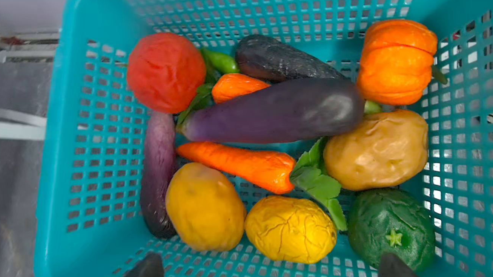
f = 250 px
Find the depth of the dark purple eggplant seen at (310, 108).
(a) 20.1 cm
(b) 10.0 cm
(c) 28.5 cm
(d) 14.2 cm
a

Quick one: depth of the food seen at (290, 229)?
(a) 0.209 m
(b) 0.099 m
a

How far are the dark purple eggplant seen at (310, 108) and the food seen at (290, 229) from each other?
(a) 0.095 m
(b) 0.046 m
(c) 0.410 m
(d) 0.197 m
a

